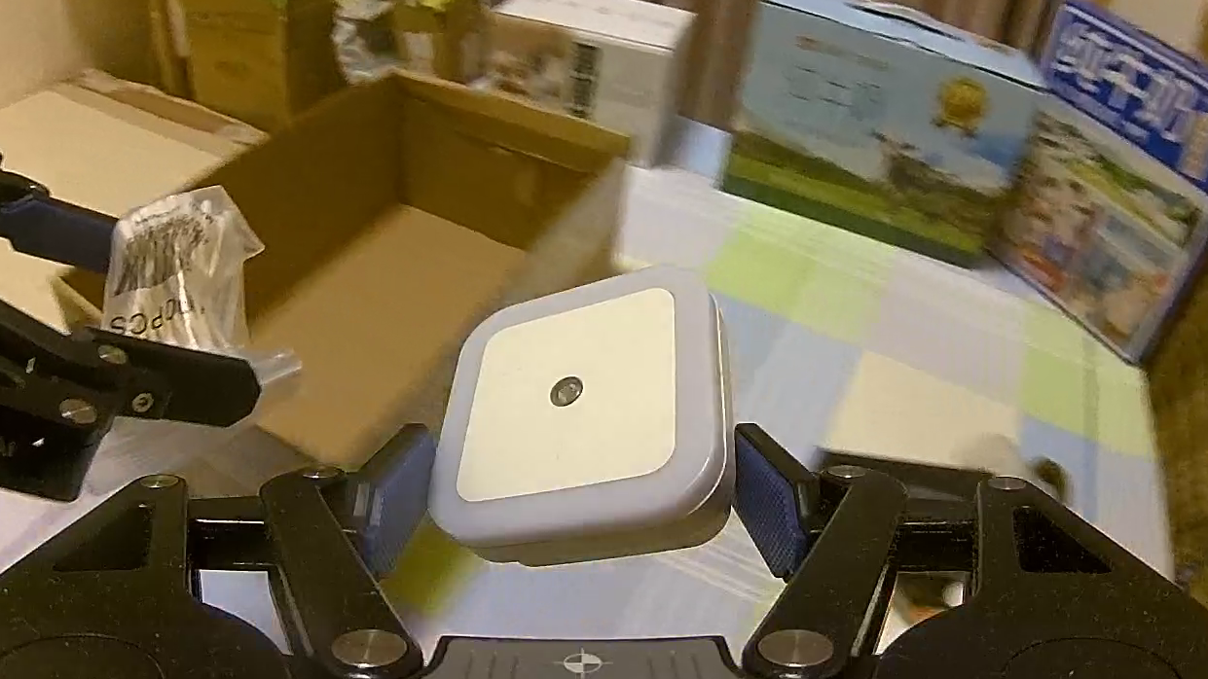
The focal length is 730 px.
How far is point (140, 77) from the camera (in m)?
1.498
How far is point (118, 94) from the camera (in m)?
1.350
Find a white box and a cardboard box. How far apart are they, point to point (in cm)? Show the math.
White box: pixel (591, 54), depth ≈ 68.3 cm
Cardboard box: pixel (883, 120), depth ≈ 61.5 cm
Difference across the image ≈ 27.5 cm
Depth difference = 68.3 − 61.5 = 6.8 cm
Distance = √(difference across the image² + depth difference²) = √(27.5² + 6.8²) = 28.3 cm
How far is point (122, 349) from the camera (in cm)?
13.1
